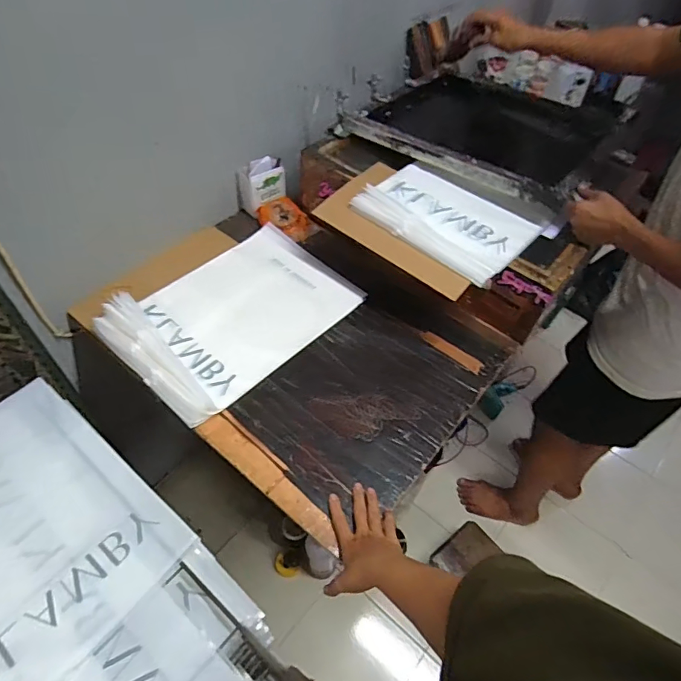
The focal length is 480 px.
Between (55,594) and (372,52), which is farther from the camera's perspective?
(372,52)

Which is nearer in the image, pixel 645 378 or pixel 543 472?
pixel 645 378

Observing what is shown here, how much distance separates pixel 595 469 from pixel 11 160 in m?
1.73

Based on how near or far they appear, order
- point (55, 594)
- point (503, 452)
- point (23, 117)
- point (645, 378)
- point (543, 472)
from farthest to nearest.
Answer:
point (503, 452) → point (543, 472) → point (645, 378) → point (23, 117) → point (55, 594)

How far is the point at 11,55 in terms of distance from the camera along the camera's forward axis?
748 mm

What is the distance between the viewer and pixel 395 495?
73.3 cm

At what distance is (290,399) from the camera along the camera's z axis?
0.83 m

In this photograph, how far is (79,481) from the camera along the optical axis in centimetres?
66.8

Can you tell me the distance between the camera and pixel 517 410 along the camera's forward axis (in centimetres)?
179.6

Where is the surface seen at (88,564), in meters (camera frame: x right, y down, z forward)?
(-0.324, 0.287, 0.615)

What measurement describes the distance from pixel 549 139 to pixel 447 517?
1.11 metres

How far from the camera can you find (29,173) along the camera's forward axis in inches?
32.86

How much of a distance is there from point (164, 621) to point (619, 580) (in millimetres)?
1489

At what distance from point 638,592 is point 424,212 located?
4.608ft

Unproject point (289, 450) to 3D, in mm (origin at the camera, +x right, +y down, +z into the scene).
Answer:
(-82, 177, 770)

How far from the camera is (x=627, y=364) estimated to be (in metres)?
0.93

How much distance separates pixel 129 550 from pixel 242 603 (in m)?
0.17

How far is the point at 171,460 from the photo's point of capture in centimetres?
138.3

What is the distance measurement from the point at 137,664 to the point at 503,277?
79.3cm

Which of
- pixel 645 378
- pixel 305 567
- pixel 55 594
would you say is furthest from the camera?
pixel 305 567

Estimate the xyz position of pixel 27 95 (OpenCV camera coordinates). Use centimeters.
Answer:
(-51.4, -40.2, 78.6)

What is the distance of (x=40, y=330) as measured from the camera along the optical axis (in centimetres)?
90.8

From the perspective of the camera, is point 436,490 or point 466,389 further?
point 436,490
